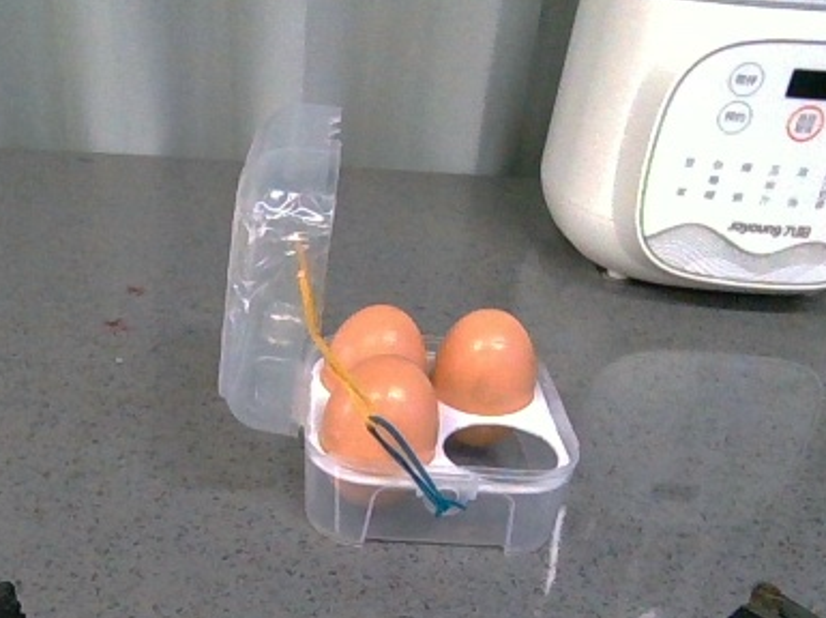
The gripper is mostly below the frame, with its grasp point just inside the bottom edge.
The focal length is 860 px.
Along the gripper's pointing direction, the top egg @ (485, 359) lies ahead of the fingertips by 216 mm.
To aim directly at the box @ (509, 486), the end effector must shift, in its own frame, down.
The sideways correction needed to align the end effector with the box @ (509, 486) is 65 mm to the right.
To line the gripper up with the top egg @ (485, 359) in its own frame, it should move 63 mm to the right and 67 mm down.
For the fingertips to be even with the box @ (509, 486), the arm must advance 169 mm.
